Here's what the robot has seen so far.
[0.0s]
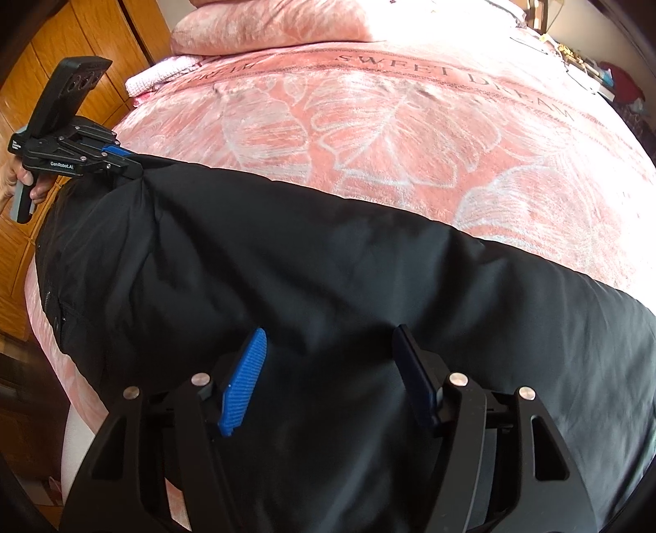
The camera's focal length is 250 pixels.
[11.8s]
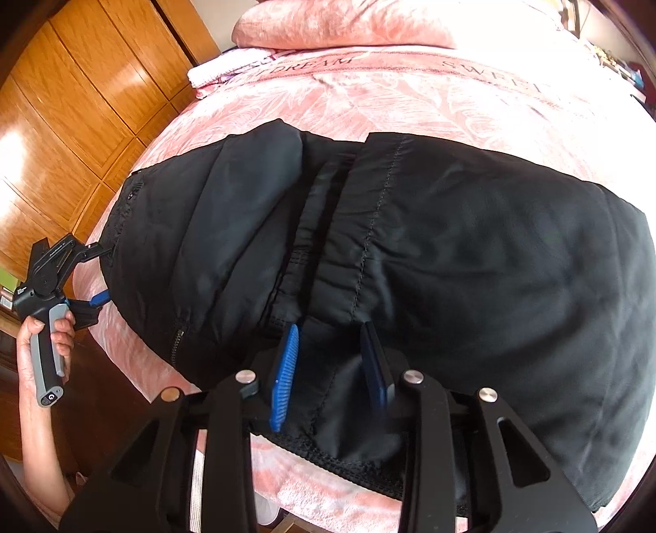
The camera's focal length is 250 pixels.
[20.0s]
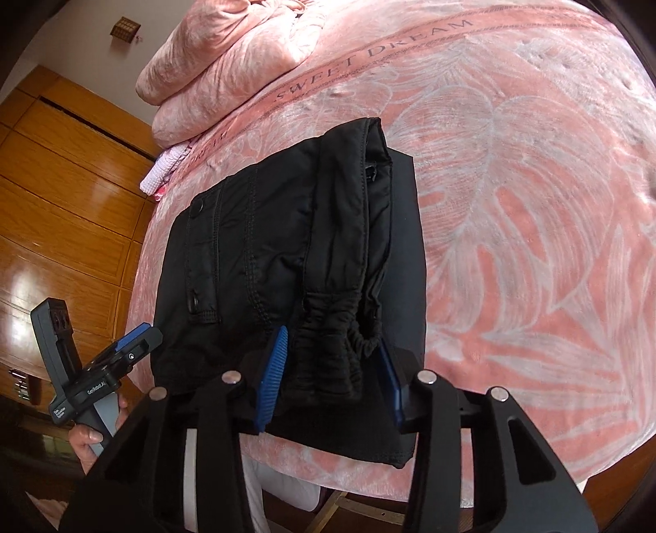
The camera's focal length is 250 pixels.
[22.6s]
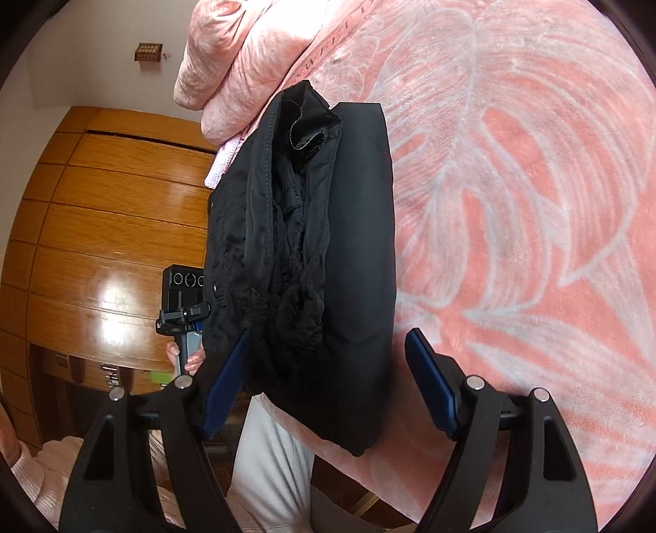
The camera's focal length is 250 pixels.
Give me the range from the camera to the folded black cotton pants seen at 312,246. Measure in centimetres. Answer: 12.7 centimeters
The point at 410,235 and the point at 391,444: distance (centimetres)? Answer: 12.3 centimeters
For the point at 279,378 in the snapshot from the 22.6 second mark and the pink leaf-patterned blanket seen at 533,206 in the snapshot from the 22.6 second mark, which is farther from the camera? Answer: the point at 279,378 in the snapshot from the 22.6 second mark
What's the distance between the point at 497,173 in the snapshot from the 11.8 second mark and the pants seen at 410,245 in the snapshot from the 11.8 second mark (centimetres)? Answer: 7.4 centimeters
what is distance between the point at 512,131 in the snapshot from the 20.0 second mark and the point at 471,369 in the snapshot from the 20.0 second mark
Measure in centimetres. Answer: 19.5 centimeters
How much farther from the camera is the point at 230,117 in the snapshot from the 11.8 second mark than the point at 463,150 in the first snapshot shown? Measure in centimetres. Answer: 18.5 centimeters
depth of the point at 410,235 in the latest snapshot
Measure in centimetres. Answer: 13.9 centimeters
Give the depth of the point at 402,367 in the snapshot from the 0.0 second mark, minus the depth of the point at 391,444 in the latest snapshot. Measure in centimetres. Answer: -2.1 centimeters
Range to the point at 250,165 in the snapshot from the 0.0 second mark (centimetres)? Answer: 20.5 centimeters
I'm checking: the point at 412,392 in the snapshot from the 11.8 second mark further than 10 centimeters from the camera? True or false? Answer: false
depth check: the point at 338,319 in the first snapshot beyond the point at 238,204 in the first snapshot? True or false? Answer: false
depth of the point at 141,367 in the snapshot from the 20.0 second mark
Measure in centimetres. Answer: 44.7 centimeters
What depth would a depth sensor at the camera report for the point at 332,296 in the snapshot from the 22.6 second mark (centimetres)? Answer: 12.6 centimeters
